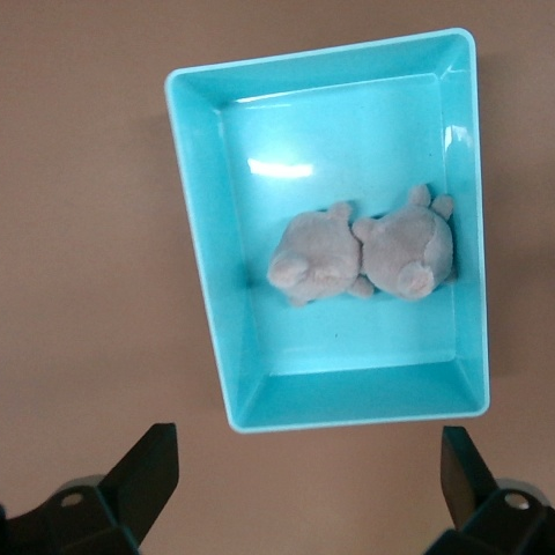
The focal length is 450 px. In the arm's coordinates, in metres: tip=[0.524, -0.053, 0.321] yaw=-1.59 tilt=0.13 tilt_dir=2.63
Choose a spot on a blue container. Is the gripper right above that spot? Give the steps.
Blue container: at (232, 347)
Going straight down, the gripper lands at: (344, 288)
Gap right in the image ≈ -0.109 m
Gap up in the image ≈ -0.055 m
Image right, in the arm's axes = (cos(yaw), sin(yaw)) = (cos(-1.59), sin(-1.59)) = (-0.019, -1.000)
Image up, in the arm's axes = (-sin(yaw), cos(yaw)) = (1.000, -0.019)
Move = gap right × image right + gap up × image up = -0.109 × (-0.019, -1.000) + (-0.055) × (1.000, -0.019) = (-0.053, 0.110) m
Goal = tip + move = (0.524, -0.053) + (-0.053, 0.110) = (0.471, 0.057) m
Distance to move = √((-0.053)² + 0.110²) = 0.122 m
Lined up (within 0.02 m)? 0.122 ≥ 0.02, so no
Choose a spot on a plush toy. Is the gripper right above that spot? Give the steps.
Plush toy: at (368, 253)
Going straight down, the gripper lands at: (344, 288)
Gap right in the image ≈ 0.023 m
Gap up in the image ≈ 0.033 m
Image right, in the arm's axes = (cos(yaw), sin(yaw)) = (cos(-1.59), sin(-1.59)) = (-0.019, -1.000)
Image up, in the arm's axes = (-sin(yaw), cos(yaw)) = (1.000, -0.019)
Move = gap right × image right + gap up × image up = 0.023 × (-0.019, -1.000) + 0.033 × (1.000, -0.019) = (0.033, -0.024) m
Goal = tip + move = (0.524, -0.053) + (0.033, -0.024) = (0.557, -0.077) m
Distance to move = √(0.033² + (-0.024)²) = 0.041 m
Lined up (within 0.02 m)? 0.041 ≥ 0.02, so no
